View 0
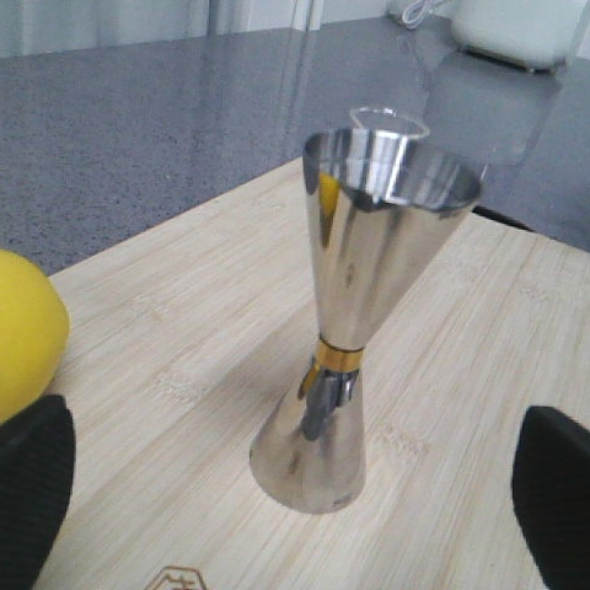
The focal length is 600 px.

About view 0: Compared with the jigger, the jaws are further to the left in the image.
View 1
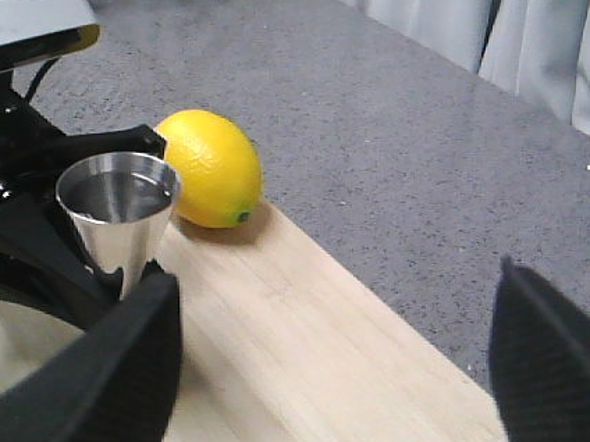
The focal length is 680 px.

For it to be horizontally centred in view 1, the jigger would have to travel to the right.
